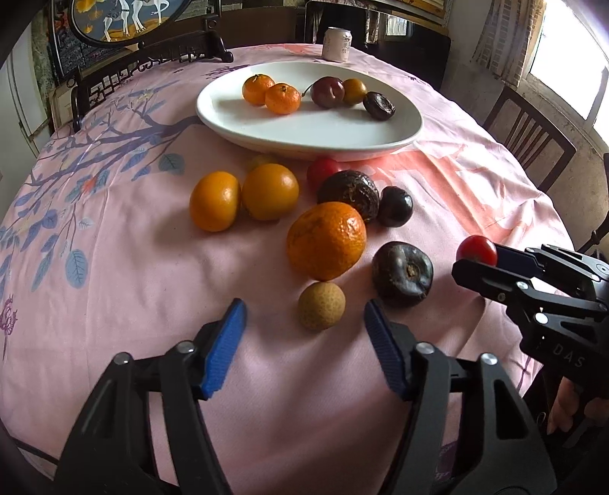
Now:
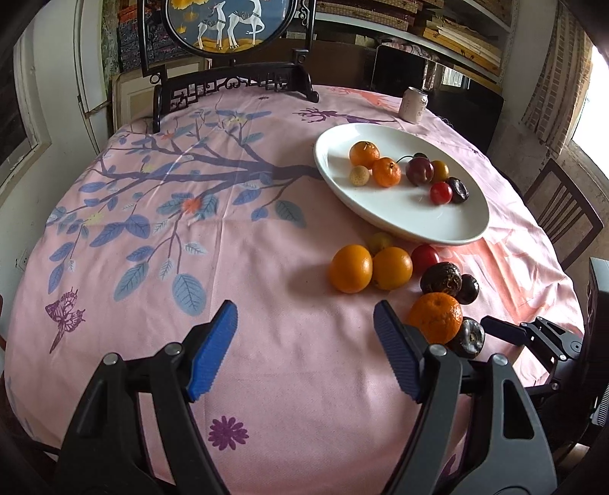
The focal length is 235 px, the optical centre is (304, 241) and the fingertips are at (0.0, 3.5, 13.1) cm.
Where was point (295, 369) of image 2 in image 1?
[159, 333]
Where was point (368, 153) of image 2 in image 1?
[259, 84]
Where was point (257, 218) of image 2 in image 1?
[138, 177]
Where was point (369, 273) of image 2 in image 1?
[233, 201]
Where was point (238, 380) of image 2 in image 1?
[111, 350]
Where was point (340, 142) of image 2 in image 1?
[235, 85]
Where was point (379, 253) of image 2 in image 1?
[250, 177]
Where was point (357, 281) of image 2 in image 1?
[219, 214]
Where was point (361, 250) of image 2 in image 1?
[223, 178]
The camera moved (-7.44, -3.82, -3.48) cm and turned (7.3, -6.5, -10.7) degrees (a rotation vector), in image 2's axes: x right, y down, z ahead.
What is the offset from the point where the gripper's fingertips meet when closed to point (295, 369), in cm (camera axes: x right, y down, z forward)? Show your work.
Same point in image 1: (159, 333)
Lens distortion: too large to triangulate
Depth by eye ≈ 14.5 cm
Right of the camera ≈ -0.6 cm
Down from the camera ≈ 8.9 cm
Offset = (right, down, depth) - fingertips = (-0.6, 8.9, 14.5) - (0.0, 3.5, 13.1) = (-0.6, 5.4, 1.4) cm
If I closed now, would that point be between the fingertips? no
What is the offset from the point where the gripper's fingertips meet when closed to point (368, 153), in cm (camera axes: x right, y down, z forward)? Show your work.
Same point in image 1: (259, 84)
Lens distortion: too large to triangulate
Depth by eye ≈ 27.1 cm
Right of the camera ≈ 8.0 cm
Down from the camera ≈ -11.0 cm
Offset = (right, down, depth) - fingertips = (8.0, -11.0, 27.1) - (0.0, 3.5, 13.1) = (8.0, -14.5, 14.0) cm
If I closed now, would that point be between the fingertips? no
